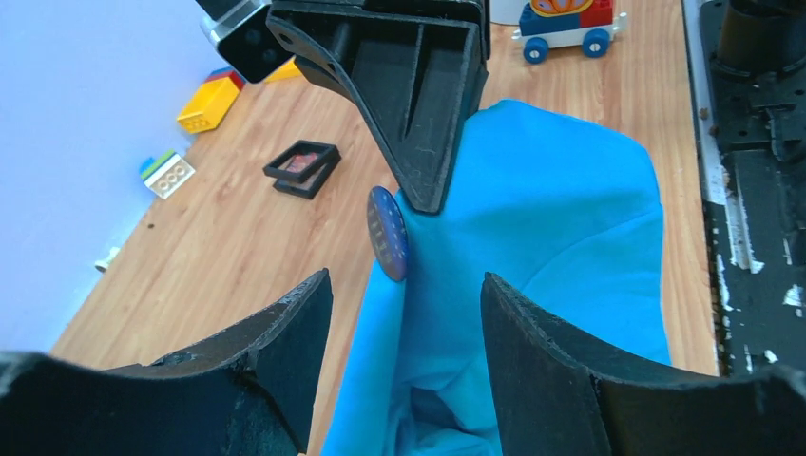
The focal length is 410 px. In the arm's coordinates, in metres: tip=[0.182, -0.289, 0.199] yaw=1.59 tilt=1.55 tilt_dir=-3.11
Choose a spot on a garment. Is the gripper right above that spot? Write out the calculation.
Garment: at (549, 220)
Going straight down, the gripper lands at: (514, 408)
Offset right in the image ~ 0.053 m
Offset up in the image ~ 0.044 m
Image right, in the arm's axes = (cos(yaw), sin(yaw)) = (cos(1.59), sin(1.59)) = (-0.019, 1.000)
Image up, in the arm's axes = (-sin(yaw), cos(yaw)) = (-1.000, -0.019)
Move = offset right * image right + offset up * image up = 0.053 * (-0.019, 1.000) + 0.044 * (-1.000, -0.019) = (-0.045, 0.052) m
Goal = tip + move = (0.182, -0.289) + (-0.045, 0.052) = (0.137, -0.237) m
Distance to move = sqrt((-0.045)**2 + 0.052**2) = 0.069 m
Lined up (within 0.02 m)? 0.069 >= 0.02, so no
